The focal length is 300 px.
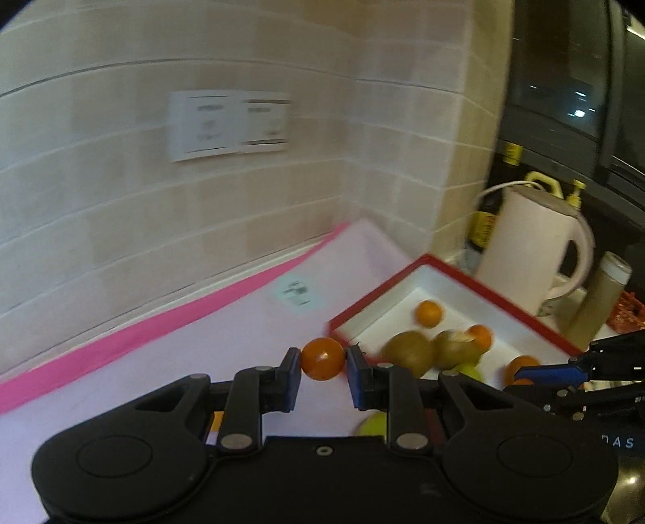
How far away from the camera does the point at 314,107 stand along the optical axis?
0.40 metres

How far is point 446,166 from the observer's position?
1.314 ft

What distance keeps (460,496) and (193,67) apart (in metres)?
0.39

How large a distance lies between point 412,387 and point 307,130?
1.422 feet

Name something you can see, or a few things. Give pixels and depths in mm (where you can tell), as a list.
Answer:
- pale lilac mat (180, 371)
- tiled wall (120, 193): 261 mm
- white kettle (536, 258): 421 mm
- small orange fruit (323, 358): 139 mm
- pink strip (133, 338): 314 mm

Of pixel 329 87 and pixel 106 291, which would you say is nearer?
pixel 106 291

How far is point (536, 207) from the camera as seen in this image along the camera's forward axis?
1.288 feet

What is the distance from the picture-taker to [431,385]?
8.7 cm

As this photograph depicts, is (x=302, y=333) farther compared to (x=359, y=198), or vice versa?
(x=359, y=198)

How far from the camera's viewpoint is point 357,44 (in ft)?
1.27

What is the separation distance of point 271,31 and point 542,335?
555 millimetres

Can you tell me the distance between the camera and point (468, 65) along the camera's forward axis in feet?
1.02

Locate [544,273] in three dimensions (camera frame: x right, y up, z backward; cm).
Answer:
(38.0, 2.0, -42.6)

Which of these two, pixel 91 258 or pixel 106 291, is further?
pixel 106 291

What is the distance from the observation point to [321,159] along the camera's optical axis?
18.51 inches

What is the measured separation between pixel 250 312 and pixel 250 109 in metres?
0.27

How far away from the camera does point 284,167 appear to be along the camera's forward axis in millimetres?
422

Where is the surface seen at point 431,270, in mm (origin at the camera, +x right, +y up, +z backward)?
(162, 22, -446)
